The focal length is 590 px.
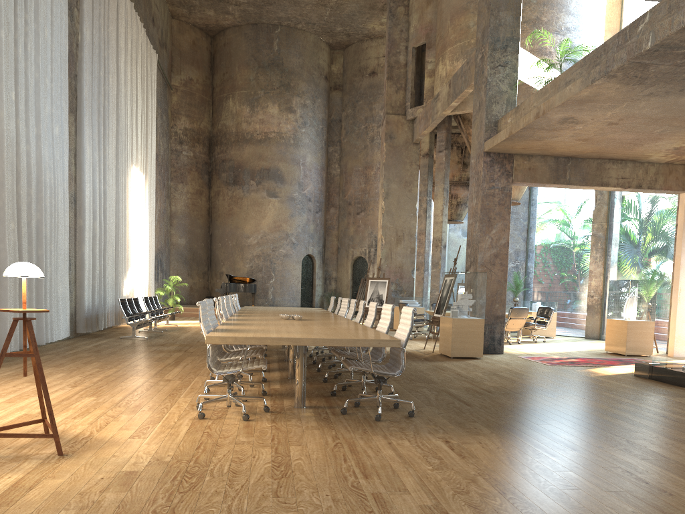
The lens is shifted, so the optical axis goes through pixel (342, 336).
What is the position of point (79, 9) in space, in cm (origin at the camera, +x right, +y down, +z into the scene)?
(-533, -663, 1193)

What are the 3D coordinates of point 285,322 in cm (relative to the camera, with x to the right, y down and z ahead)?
(-66, -16, 679)

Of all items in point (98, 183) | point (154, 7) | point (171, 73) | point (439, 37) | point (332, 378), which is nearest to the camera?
point (332, 378)

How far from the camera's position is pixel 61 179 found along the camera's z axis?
10814 mm

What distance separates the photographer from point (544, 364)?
10044 mm

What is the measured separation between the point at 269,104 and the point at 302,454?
72.3ft

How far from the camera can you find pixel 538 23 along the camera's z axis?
45.4ft

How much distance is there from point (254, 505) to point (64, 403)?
332 cm

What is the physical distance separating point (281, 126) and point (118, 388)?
19.4 metres

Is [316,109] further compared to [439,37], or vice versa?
[316,109]

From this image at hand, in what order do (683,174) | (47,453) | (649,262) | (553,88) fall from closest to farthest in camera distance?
(47,453), (553,88), (683,174), (649,262)

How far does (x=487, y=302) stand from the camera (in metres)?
11.4

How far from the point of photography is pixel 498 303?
1144 centimetres

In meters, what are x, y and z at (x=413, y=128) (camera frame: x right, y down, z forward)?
(2.15, -6.32, 17.89)

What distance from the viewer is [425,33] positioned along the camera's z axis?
17.1m

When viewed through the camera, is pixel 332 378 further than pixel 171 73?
No

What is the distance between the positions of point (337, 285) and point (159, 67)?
1106 cm

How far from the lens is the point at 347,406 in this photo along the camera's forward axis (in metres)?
5.51

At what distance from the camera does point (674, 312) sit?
12032 mm

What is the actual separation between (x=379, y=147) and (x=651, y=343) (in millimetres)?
15616

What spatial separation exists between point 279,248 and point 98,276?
1152cm

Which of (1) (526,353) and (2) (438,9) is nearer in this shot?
(1) (526,353)

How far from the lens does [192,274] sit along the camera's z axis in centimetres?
2452
